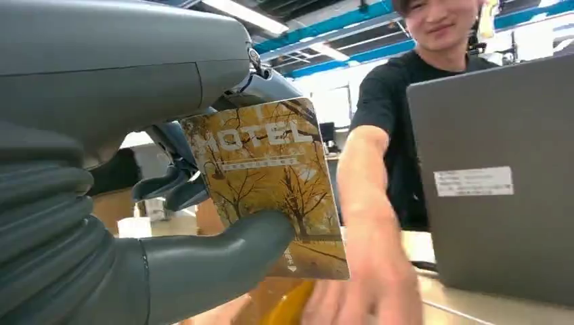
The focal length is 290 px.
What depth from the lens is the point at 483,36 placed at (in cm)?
154.0

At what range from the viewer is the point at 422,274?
373 mm

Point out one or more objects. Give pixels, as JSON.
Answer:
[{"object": "card", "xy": [270, 183]}]
